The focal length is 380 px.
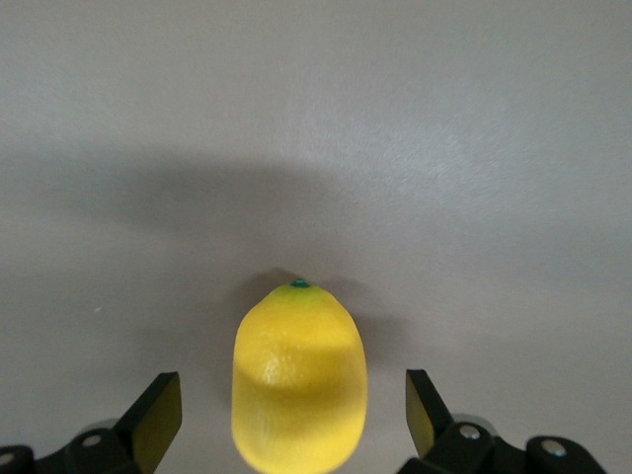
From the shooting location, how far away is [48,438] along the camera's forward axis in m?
0.216

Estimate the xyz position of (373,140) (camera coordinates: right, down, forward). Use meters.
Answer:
(0.027, -0.048, 0.189)

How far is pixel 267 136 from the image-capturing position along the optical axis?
7.42 inches

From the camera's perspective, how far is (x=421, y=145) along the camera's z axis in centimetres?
18.9

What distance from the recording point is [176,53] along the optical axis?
0.182 m

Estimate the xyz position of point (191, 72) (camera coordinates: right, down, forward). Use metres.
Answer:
(-0.062, -0.080, 0.183)

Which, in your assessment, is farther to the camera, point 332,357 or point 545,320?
point 545,320

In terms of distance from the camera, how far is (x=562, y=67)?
184 millimetres

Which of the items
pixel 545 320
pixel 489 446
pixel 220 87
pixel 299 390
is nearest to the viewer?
pixel 489 446

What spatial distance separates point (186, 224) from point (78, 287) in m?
0.068

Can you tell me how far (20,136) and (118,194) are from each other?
54 millimetres

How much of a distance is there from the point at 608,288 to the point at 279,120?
0.637 feet

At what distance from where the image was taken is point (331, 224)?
0.643ft

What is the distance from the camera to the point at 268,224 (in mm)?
196

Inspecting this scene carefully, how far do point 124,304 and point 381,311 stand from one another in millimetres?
137

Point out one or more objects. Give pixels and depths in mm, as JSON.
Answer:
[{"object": "lemon", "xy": [299, 375], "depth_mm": 146}]

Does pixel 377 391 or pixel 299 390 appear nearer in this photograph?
pixel 299 390

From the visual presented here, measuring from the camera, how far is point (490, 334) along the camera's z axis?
20.6 cm
